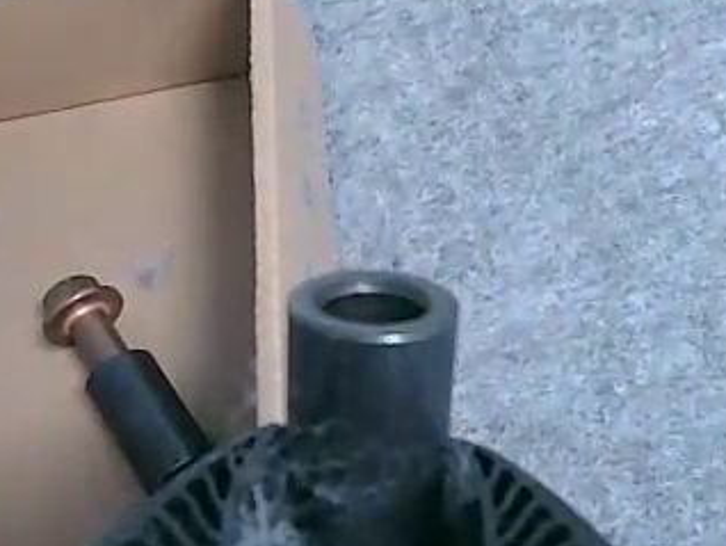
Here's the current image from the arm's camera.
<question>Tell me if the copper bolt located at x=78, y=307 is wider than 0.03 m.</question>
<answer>No.</answer>
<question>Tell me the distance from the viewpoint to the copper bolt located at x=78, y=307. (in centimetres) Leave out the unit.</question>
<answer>26</answer>
